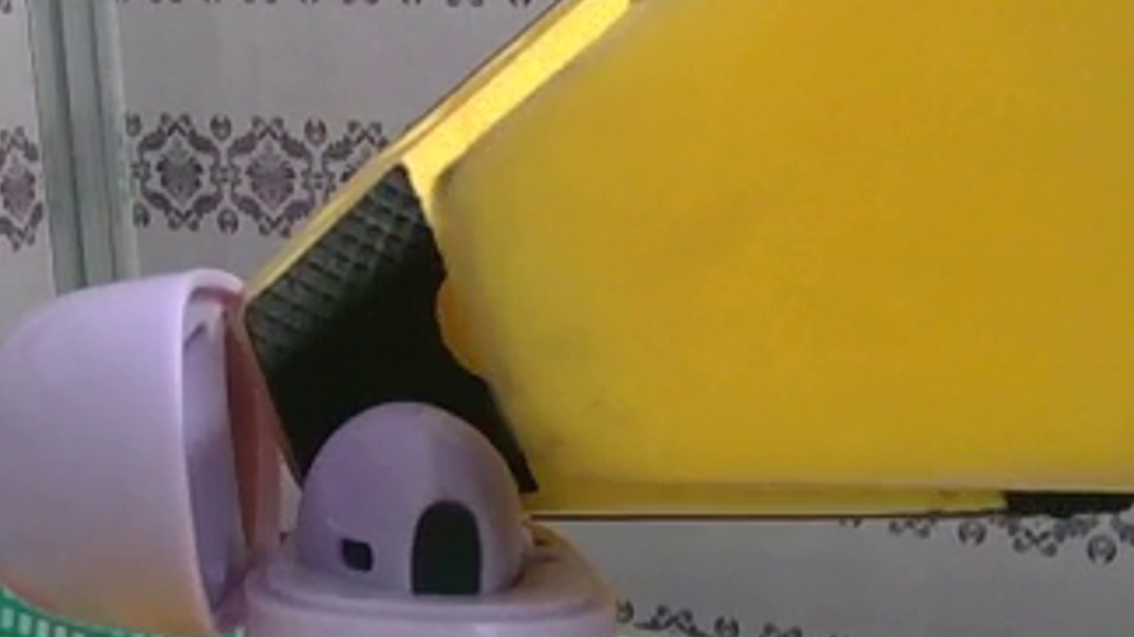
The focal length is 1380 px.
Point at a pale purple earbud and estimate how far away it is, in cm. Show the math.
Position in the image: (407, 509)
Edge pixels: (305, 477), (527, 525)
Size in pixels = √((527 - 305)² + (525 - 477)²) = 227 px
Actual size ≈ 1.2 cm
Distance from the camera = focal length · actual size / size in pixels = 1380 · 1.2 / 227 = 7.3 cm
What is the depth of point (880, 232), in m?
0.05
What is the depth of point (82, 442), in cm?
7.7
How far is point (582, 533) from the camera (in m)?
0.78
